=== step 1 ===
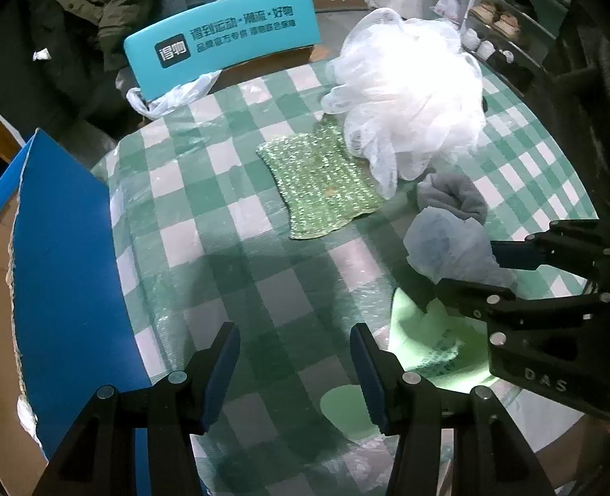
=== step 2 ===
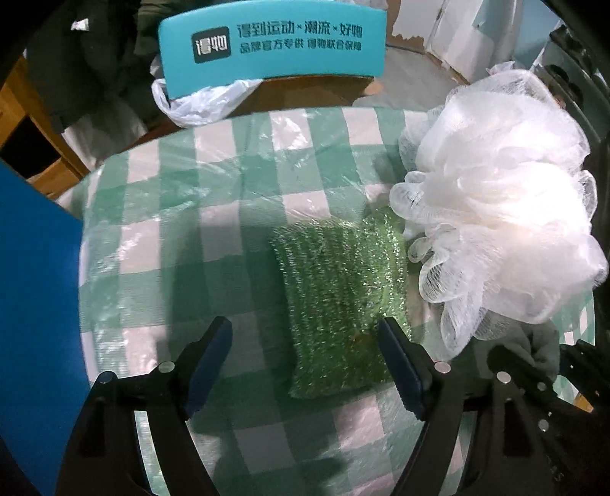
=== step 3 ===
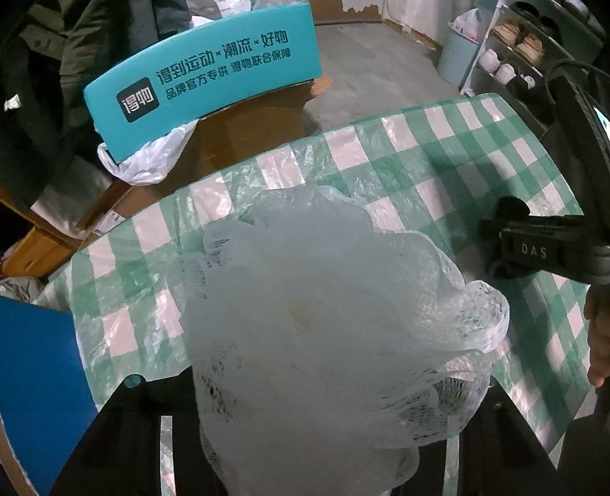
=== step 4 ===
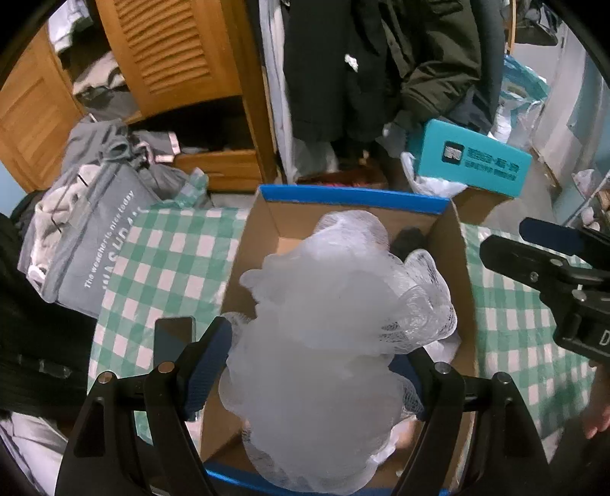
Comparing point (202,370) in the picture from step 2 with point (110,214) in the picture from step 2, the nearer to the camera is point (202,370) in the picture from step 2.
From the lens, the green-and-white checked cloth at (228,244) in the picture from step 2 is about 13.6 centimetres away.
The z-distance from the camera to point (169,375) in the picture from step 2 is 6.5 centimetres.
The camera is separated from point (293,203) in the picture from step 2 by 14.8 centimetres.
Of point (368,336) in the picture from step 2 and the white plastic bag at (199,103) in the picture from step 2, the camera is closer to point (368,336) in the picture from step 2.
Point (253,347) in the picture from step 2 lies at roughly 12.2 centimetres from the camera.
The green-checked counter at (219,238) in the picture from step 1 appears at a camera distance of 18.8 centimetres.
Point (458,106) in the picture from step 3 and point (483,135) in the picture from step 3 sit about 4.6 centimetres from each other.
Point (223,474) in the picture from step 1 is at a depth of 11.8 centimetres.
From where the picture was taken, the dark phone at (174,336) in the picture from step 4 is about 29.4 centimetres away.
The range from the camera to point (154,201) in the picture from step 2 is 13.2 centimetres.
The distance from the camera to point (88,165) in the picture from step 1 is 48.7 centimetres.
